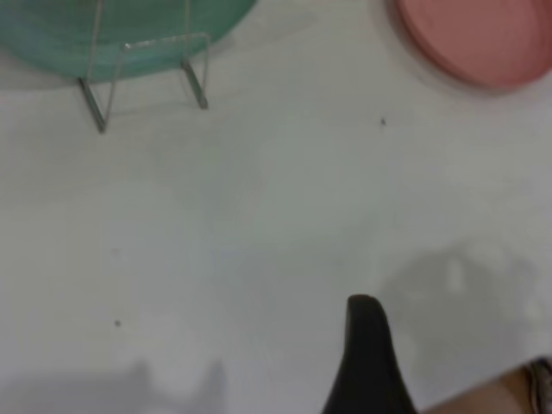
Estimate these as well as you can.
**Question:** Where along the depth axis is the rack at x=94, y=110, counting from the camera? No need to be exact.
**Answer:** Somewhere near 0.42 m.

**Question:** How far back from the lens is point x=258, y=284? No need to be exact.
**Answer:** Maybe 0.41 m.

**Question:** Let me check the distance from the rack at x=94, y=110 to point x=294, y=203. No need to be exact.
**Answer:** Around 0.18 m.

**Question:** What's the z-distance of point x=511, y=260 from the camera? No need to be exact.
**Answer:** The depth is 0.49 m.

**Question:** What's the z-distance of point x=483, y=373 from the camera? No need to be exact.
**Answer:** About 0.45 m.

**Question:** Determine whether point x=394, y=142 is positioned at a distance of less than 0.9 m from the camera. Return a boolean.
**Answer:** True

